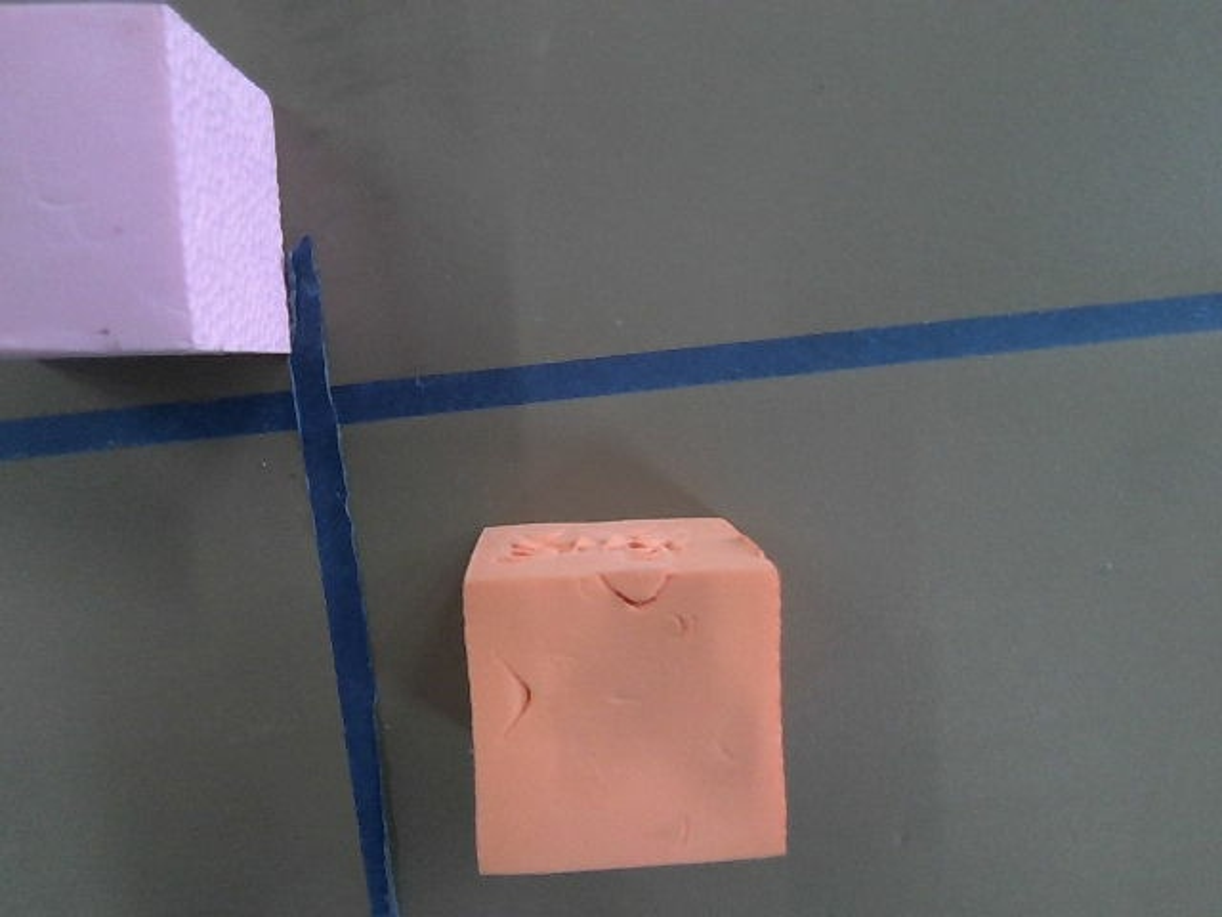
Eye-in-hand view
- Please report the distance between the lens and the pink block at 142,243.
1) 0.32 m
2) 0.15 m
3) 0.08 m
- 2
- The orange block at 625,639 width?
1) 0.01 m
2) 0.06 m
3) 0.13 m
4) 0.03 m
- 2
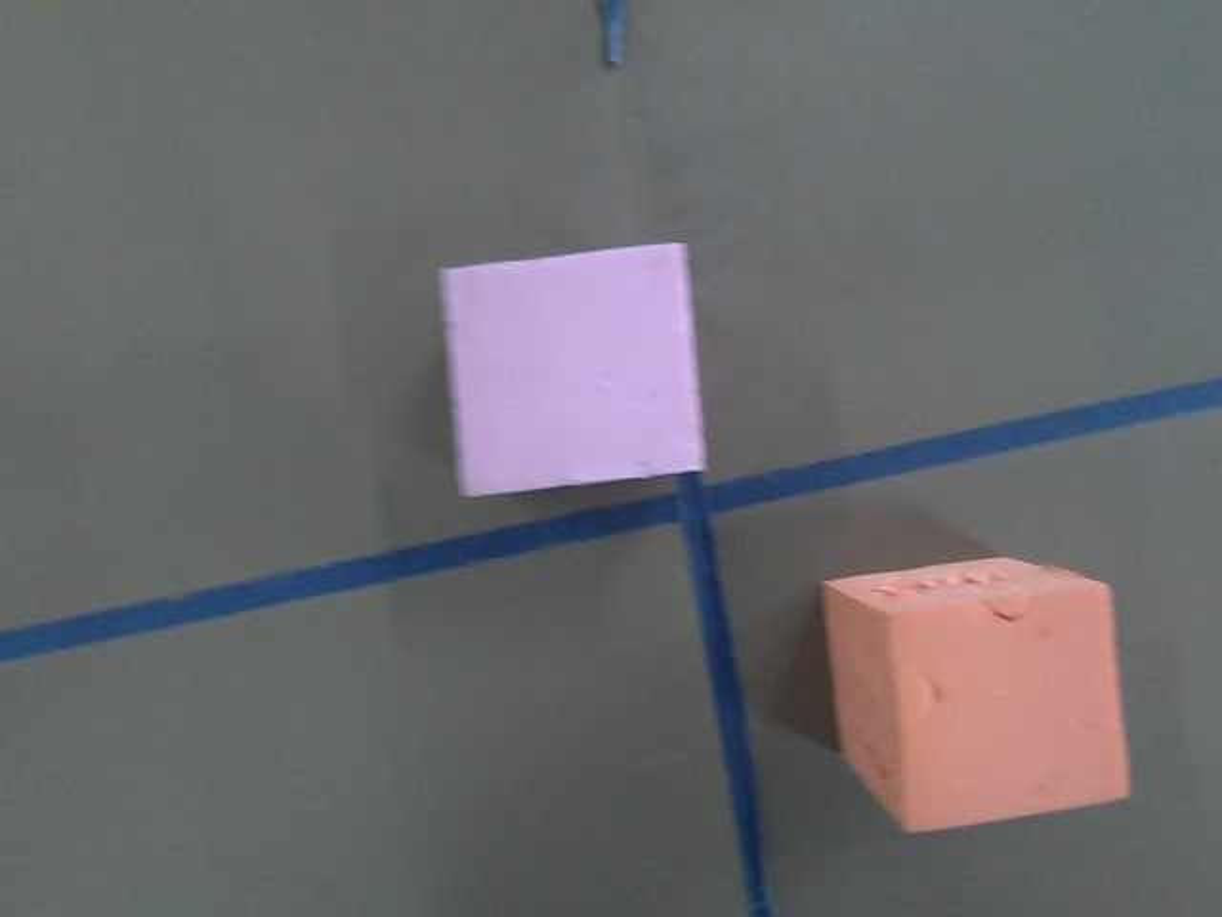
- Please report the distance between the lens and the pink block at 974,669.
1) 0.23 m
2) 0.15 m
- 1
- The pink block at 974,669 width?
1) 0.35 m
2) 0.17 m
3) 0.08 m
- 3
